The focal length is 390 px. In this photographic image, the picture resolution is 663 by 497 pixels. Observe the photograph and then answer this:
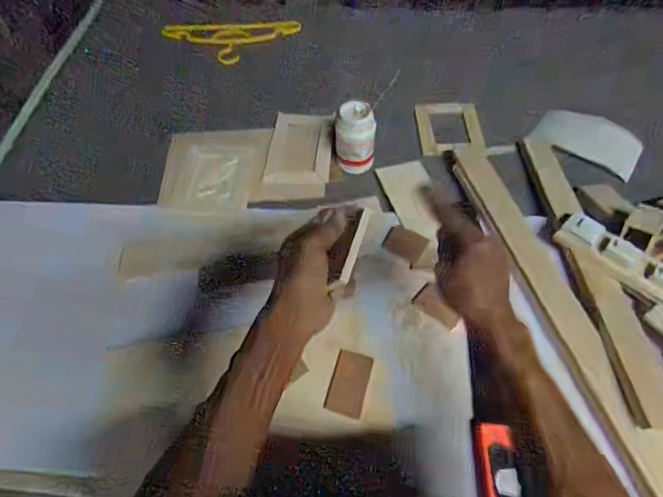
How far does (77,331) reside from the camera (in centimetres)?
55.2

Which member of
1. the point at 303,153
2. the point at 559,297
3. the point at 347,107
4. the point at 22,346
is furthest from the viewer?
the point at 303,153

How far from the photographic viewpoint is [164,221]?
0.645m

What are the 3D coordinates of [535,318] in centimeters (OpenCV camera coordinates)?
(31.9, 11.0, 60.3)

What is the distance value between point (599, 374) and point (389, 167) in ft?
1.690

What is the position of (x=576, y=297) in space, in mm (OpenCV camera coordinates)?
(380, 76, 599)

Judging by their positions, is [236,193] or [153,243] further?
[236,193]

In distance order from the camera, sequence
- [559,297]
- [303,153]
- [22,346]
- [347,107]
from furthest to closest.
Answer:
[303,153]
[347,107]
[559,297]
[22,346]

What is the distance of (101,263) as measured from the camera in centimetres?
57.0

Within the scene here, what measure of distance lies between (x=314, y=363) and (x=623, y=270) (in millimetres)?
504

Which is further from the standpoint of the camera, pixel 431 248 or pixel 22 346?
pixel 431 248

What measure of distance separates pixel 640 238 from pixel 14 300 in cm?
91.2

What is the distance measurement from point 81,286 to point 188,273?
0.170 m

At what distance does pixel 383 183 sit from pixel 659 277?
48.0cm

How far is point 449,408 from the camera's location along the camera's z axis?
0.548 m

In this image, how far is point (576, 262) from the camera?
63.3 cm

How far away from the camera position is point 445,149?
82.3cm

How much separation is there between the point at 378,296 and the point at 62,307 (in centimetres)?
46.0

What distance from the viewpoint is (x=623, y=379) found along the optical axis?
1.715ft

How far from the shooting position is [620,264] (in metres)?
0.612

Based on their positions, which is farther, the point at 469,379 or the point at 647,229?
the point at 647,229

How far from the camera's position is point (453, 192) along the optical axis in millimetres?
751

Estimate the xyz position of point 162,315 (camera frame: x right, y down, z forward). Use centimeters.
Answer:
(-28.8, 11.4, 66.0)
